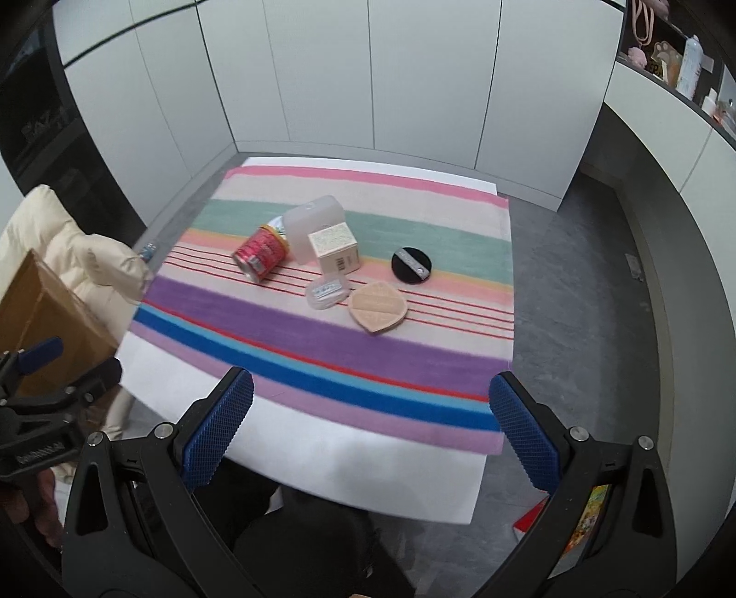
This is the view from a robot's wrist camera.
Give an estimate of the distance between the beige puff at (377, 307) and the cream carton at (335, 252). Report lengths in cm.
8.3 cm.
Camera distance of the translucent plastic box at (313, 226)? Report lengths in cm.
34.7 cm.
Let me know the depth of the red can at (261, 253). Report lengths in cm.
34.4 cm.
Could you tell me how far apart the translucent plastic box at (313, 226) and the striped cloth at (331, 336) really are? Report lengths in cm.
13.9 cm.
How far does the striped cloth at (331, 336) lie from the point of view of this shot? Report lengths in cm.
33.1 cm.
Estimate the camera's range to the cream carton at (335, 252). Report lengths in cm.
33.6 cm.
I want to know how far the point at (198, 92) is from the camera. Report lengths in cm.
100.1 cm.
